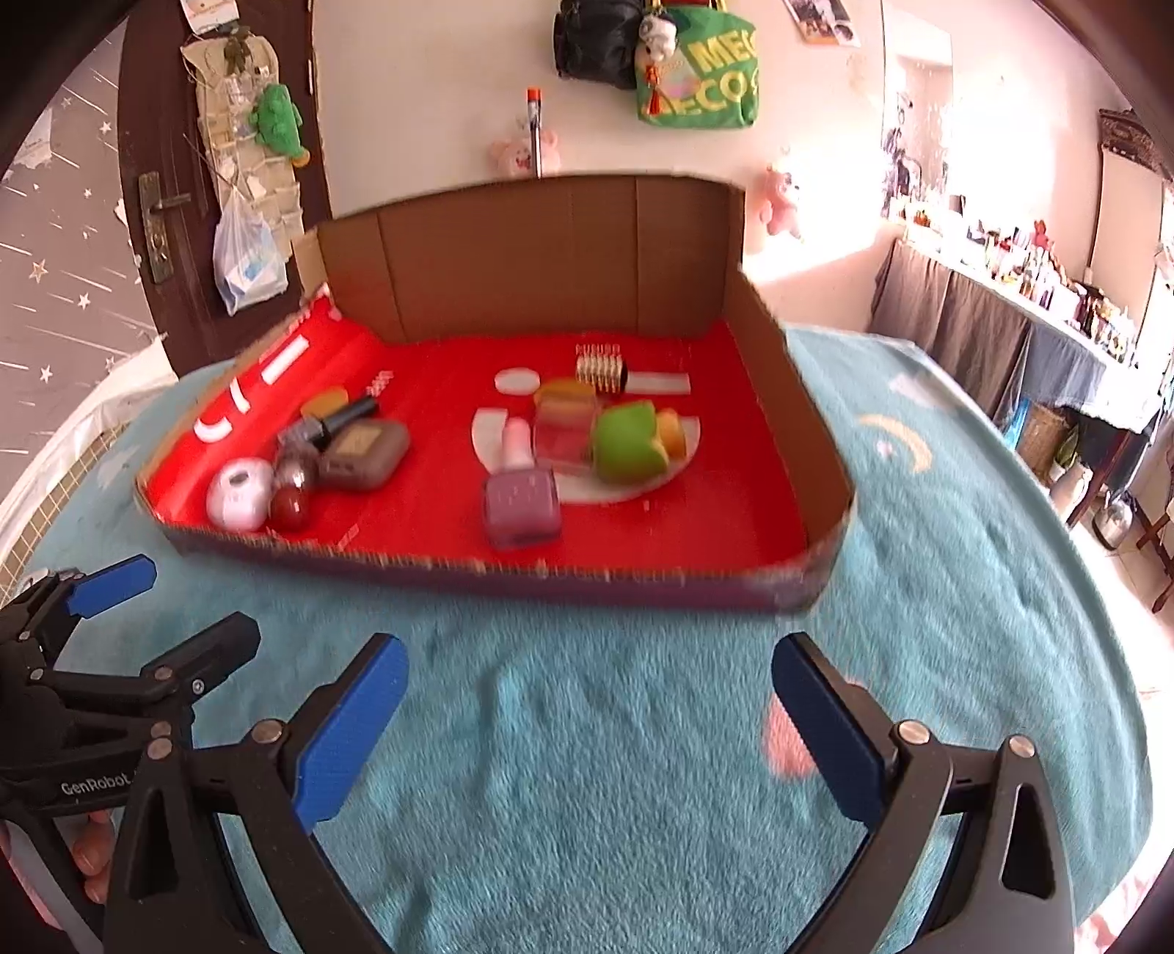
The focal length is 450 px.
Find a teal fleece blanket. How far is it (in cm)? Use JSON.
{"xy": [577, 780], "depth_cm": 13.3}
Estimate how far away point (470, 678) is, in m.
0.161
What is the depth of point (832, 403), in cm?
29.3
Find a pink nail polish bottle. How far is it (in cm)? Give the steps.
Pixel: (523, 514)
Edges: (484, 488), (553, 475)
Apparent size = sqrt((553 - 484)^2 + (488 - 475)^2) = 70 px
Real size ≈ 3.2 cm
Distance = focal length * real size / apparent size = 450 * 3.2 / 70 = 20.6 cm
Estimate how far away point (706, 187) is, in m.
0.256
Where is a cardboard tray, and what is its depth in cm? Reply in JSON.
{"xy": [450, 289], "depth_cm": 33.6}
